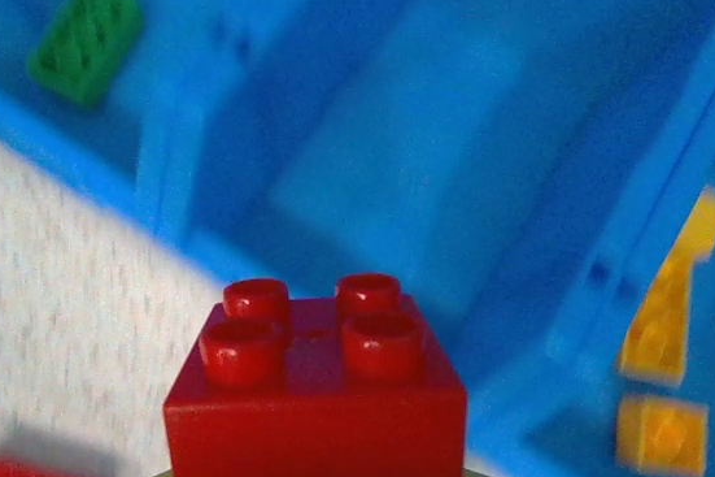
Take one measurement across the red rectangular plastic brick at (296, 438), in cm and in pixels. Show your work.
Real size ~ 3.2 cm
Edges: (169, 438), (462, 438)
Apparent size = 462 - 169 = 293 px
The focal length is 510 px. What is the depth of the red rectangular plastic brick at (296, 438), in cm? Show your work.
Distance = focal length * real size / apparent size = 510 * 3.2 / 293 = 5.6 cm
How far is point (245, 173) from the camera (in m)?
0.23
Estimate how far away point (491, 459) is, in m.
0.21
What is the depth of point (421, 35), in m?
0.30
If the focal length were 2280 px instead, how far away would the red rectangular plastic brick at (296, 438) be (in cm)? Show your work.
Distance = focal length * real size / apparent size = 2280 * 3.2 / 293 = 24.9 cm
